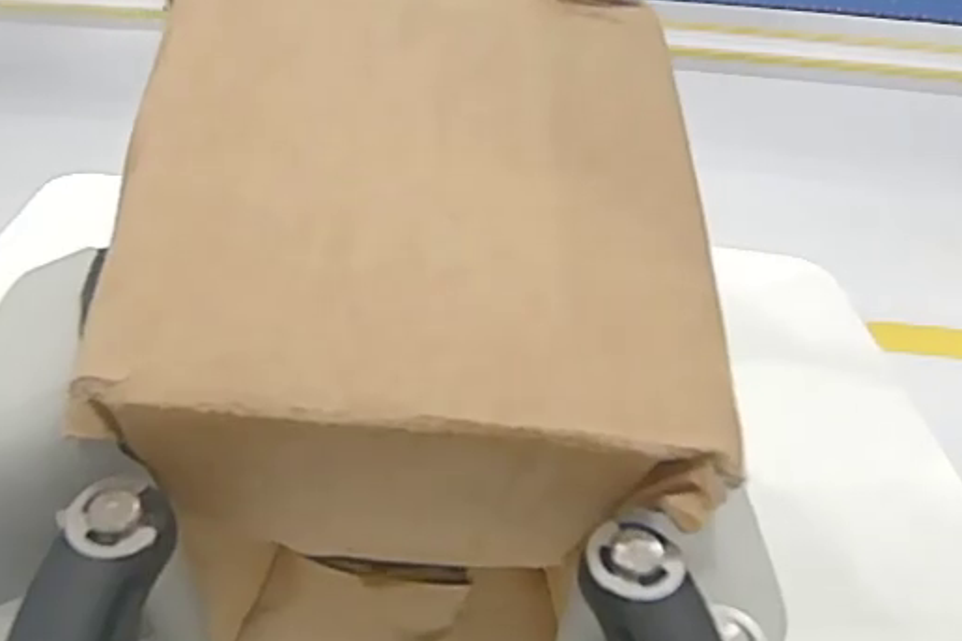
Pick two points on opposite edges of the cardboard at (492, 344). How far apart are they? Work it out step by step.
True span ~ 6.6 cm
Endpoints: (98, 288), (728, 378)
Span in pixels = sqrt((728 - 98)**2 + (378 - 288)**2) = 636 px
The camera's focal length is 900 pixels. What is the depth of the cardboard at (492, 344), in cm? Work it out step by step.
Distance from the camera = focal length * true span / span in pixels = 900 * 6.6 / 636 = 9.3 cm
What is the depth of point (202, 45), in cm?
11.2
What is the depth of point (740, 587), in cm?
9.6
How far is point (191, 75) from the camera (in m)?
0.109
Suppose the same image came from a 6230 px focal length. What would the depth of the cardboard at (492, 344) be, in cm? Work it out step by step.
Distance from the camera = focal length * true span / span in pixels = 6230 * 6.6 / 636 = 64.7 cm
